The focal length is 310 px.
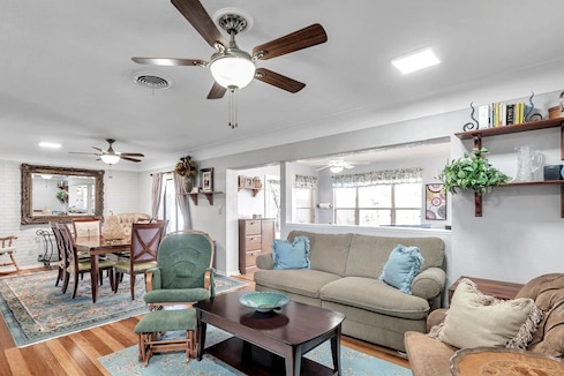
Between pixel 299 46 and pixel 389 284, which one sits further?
pixel 389 284

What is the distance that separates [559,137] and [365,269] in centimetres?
209

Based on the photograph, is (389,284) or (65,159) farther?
(65,159)

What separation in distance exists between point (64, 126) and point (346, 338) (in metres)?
4.60

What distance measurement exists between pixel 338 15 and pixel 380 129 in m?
2.06

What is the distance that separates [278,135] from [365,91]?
1.83 m

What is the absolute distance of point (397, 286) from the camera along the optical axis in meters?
2.97

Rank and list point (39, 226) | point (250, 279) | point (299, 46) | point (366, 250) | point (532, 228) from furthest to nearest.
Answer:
1. point (39, 226)
2. point (250, 279)
3. point (366, 250)
4. point (532, 228)
5. point (299, 46)

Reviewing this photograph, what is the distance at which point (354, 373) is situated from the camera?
2.34 m

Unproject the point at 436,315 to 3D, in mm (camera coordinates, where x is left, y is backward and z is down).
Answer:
(-1115, -2233, 933)

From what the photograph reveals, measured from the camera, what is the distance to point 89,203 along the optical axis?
290 inches

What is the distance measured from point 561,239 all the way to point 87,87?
4.48 m

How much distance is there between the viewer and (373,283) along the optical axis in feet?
10.2

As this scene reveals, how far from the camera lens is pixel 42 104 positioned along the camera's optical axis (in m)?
3.35

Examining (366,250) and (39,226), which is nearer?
(366,250)

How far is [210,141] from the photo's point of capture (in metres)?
5.46

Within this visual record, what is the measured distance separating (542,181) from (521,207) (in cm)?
37

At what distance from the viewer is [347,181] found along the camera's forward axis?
8134mm

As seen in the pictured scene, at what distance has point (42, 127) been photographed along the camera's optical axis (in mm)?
4250

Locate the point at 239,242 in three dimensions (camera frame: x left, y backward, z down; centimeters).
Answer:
(84, -580, 107)

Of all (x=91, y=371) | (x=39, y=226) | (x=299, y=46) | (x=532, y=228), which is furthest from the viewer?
(x=39, y=226)

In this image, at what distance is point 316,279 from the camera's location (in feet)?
11.2

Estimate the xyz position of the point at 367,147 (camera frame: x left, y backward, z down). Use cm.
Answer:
(-104, -391, -49)
